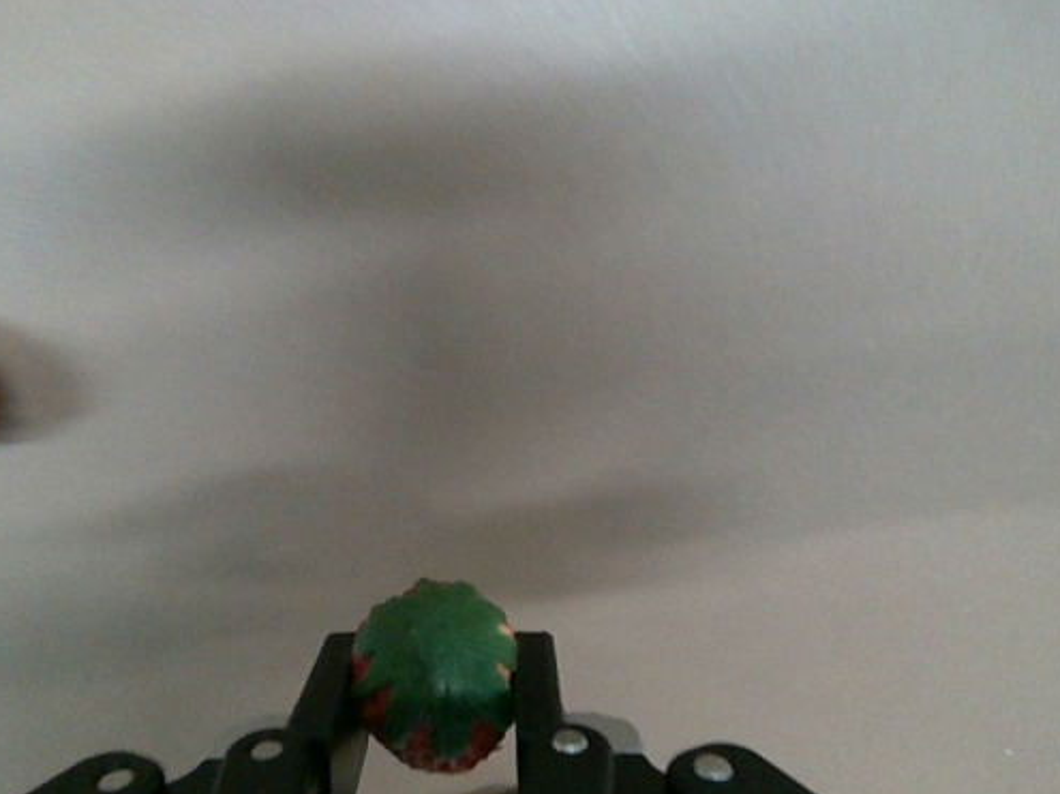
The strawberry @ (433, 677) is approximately 2.7 centimetres in width.
